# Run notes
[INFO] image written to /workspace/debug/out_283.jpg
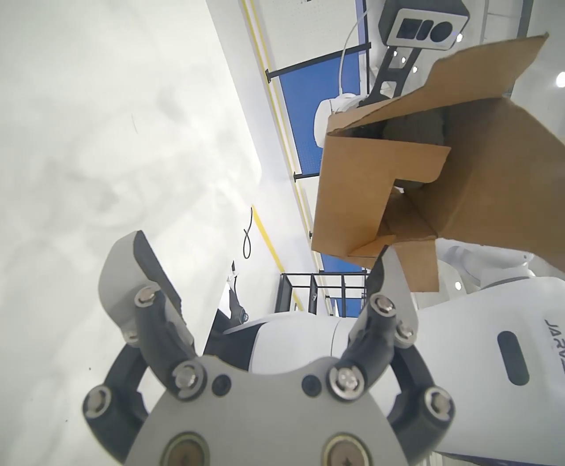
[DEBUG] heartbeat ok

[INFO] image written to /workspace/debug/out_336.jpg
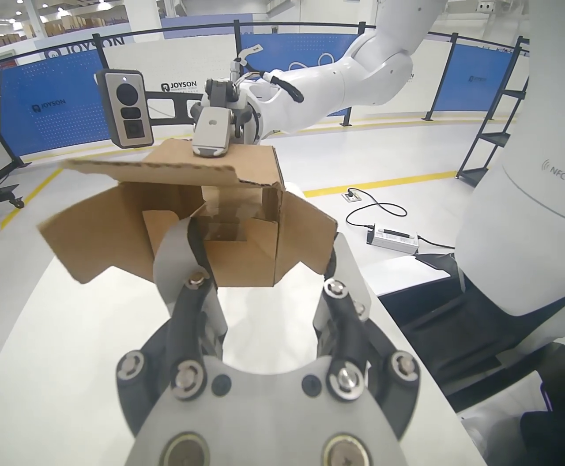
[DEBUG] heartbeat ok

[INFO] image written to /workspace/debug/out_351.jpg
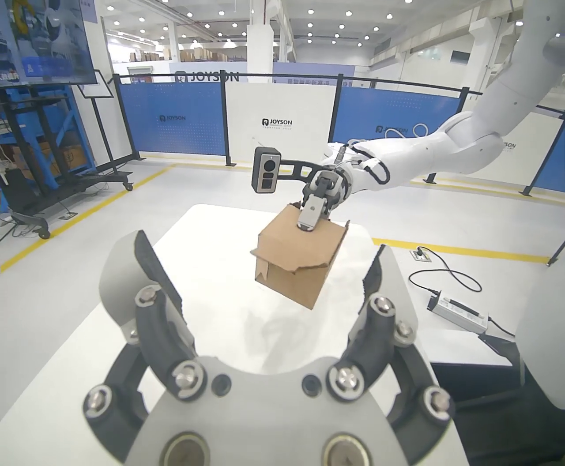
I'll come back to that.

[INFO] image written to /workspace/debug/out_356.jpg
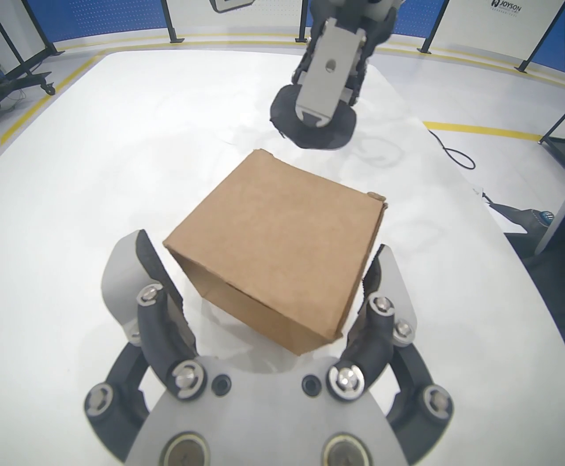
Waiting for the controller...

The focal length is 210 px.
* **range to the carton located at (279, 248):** 9 centimetres
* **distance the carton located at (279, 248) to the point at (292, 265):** 1 centimetre
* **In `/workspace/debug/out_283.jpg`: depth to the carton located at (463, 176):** 11 centimetres
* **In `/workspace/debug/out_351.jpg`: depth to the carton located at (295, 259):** 22 centimetres
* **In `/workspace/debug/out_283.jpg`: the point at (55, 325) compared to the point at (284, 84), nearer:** The point at (55, 325)
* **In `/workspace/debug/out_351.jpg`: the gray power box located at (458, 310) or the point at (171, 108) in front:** The gray power box located at (458, 310)
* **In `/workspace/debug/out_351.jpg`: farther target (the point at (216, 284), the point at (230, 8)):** The point at (230, 8)
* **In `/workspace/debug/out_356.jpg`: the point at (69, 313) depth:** 15 centimetres
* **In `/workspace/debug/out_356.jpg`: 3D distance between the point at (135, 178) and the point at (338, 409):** 26 centimetres
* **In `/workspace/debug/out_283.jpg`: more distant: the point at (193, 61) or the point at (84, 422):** The point at (193, 61)
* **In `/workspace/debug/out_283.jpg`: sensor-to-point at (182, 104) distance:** 33 centimetres
